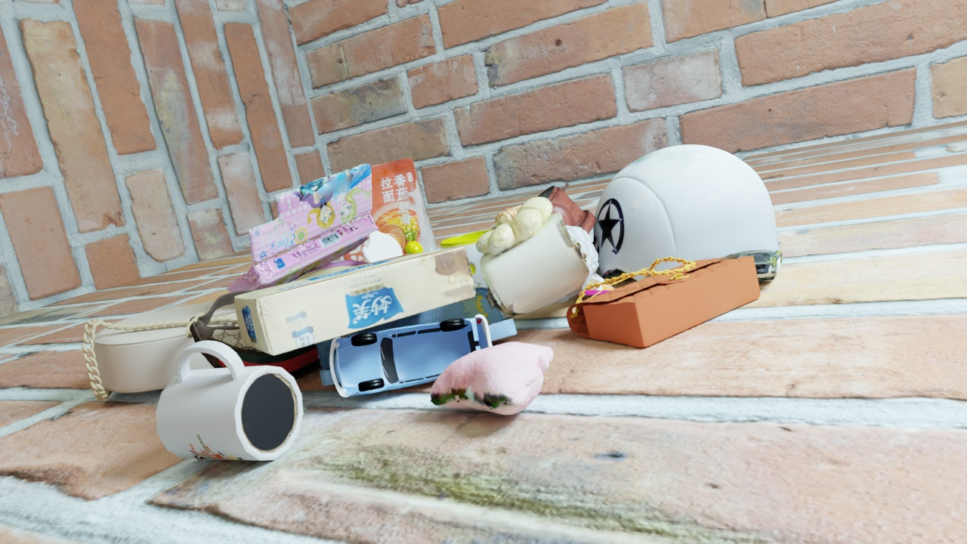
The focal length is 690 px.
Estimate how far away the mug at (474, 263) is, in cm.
87.7
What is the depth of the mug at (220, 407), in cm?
56.7
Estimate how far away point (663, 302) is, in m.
0.69
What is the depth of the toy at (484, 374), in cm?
56.4
